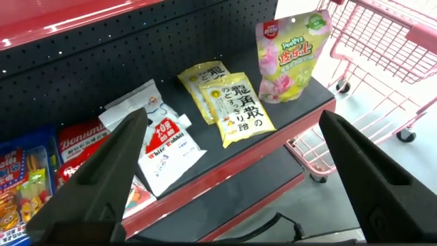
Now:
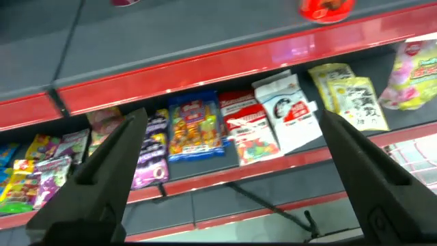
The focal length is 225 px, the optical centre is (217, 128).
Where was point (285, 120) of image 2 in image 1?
[148, 150]
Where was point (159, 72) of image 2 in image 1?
out of view
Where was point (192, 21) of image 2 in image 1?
out of view
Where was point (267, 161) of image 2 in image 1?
[134, 216]
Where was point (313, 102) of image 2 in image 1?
[185, 116]
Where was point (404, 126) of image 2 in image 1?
[290, 120]
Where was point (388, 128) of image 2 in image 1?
[274, 128]
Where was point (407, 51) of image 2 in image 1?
[266, 34]
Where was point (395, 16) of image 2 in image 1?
out of view
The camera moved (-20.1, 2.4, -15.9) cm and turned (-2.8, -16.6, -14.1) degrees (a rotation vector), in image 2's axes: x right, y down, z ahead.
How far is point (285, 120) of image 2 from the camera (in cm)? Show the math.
Match in image 1: (148, 150)
Lens distortion: small
Without the rotation = (148, 150) rotated by (2.8, 16.6, 14.1) degrees = (213, 129)
Parallax in x = 213 - 285 = -72 px
Pixels from centre = 213 - 217 = -4 px
Depth = (focal length * move right - pixels from centre * move ahead) / parallax = (225 * (-20.1) - (-4) * (-15.9)) / (-72) = (-4522.5 - 63.6) / (-72) = -4586.1 / (-72) = 63.7 cm
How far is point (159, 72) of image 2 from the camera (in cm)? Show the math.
Match in image 1: out of view, so can't triangulate
Estimated depth ~ 29.1 cm
